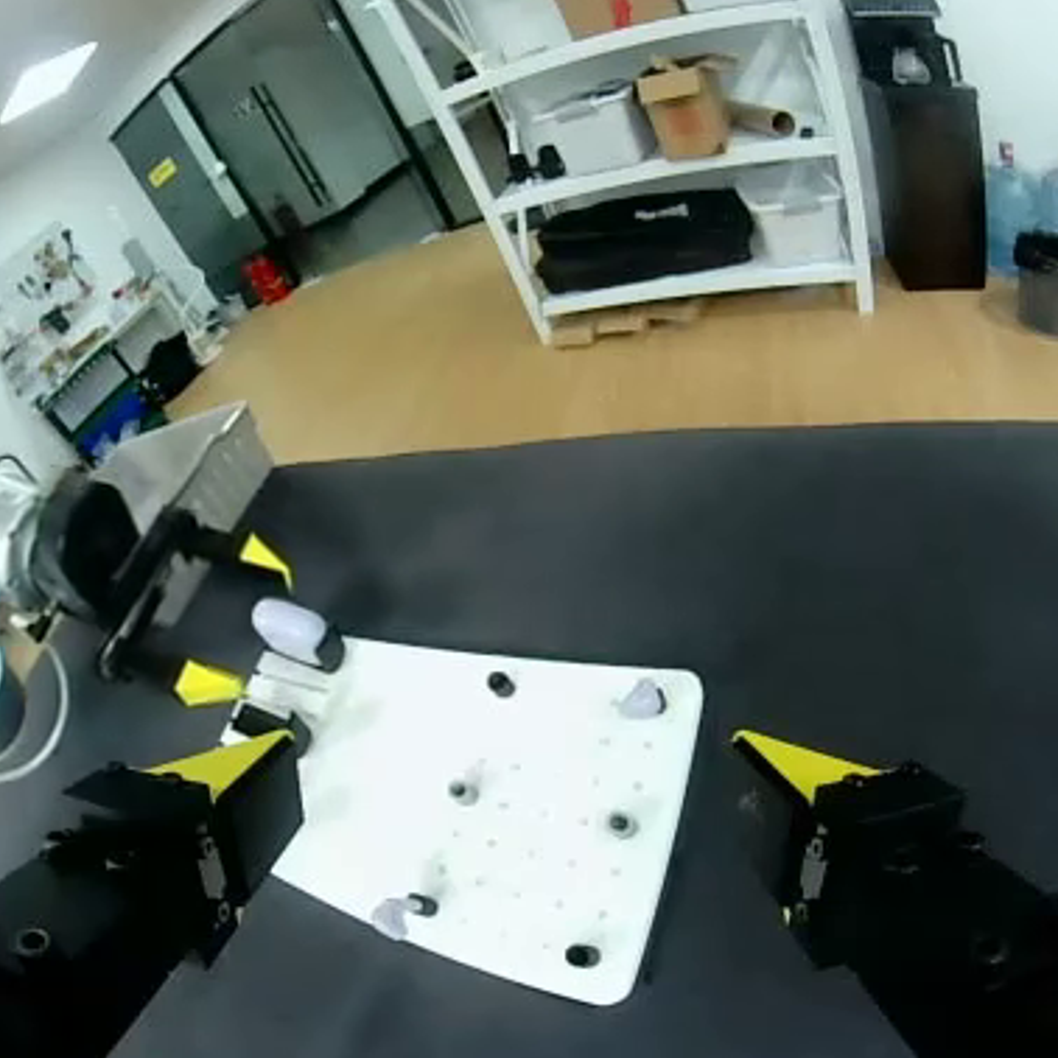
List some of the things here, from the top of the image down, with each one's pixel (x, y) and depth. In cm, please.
- cardboard box: [684, 102], 121.4 cm
- white plastic bin: [603, 130], 140.1 cm
- white metal shelf: [745, 149], 131.5 cm
- white plastic bin: [796, 211], 143.9 cm
- black bag: [633, 239], 175.3 cm
- white metal shelf: [757, 275], 165.3 cm
- black bag: [169, 368], 369.7 cm
- white plastic basket: [211, 466], 51.7 cm
- white perforated board: [538, 804], 25.5 cm

